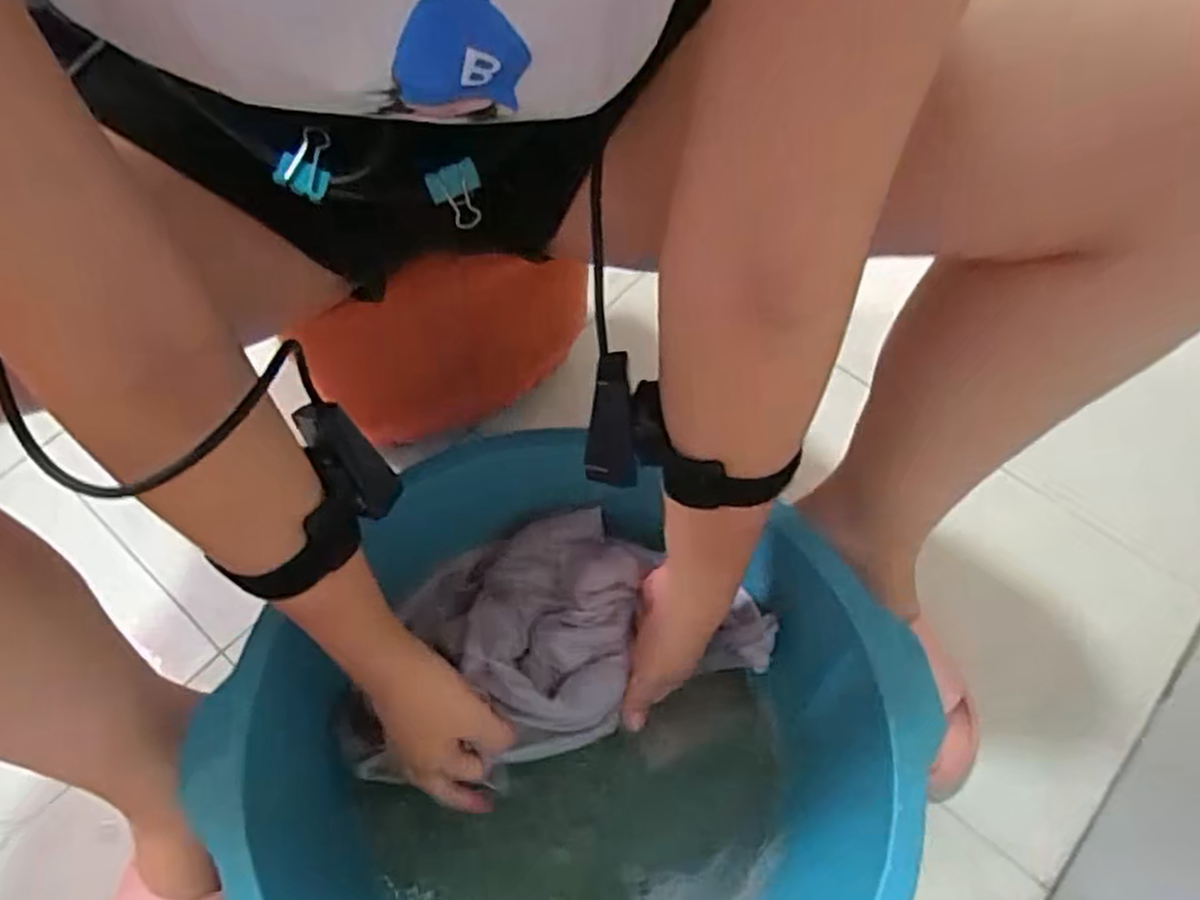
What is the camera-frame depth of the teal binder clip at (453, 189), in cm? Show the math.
Edges: (446, 164), (471, 230)
Real size parallel to the image plane ~ 3.5 cm
Size in pixels = sqrt((471 - 446)**2 + (230 - 164)**2) = 71 px
Focal length ~ 760 px
Distance = focal length * real size / size in pixels = 760 * 3.5 / 71 = 37.5 cm
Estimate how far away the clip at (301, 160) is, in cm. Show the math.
Edges: (311, 127), (311, 202)
Real size parallel to the image plane ~ 3.7 cm
Size in pixels = 202 - 127 = 75 px
Distance = focal length * real size / size in pixels = 760 * 3.7 / 75 = 37.5 cm
